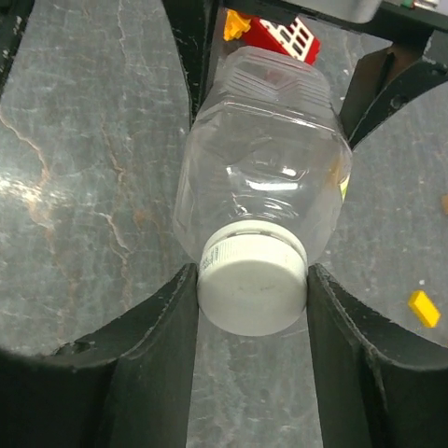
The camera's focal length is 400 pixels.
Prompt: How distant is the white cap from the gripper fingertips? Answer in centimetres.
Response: 1.2

